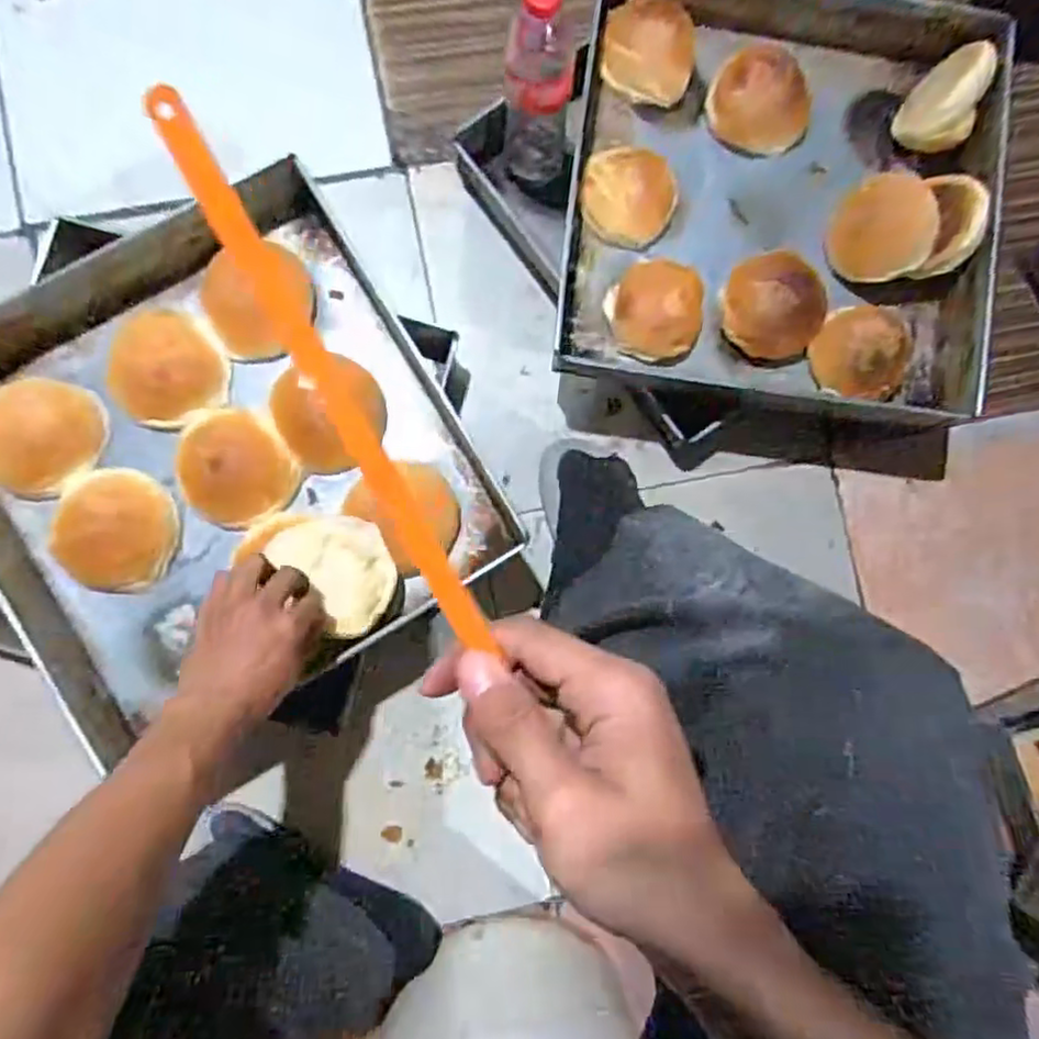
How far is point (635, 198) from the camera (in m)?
0.719
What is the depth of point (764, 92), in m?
0.722
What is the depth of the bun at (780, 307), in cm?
73.5
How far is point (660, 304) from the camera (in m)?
0.704
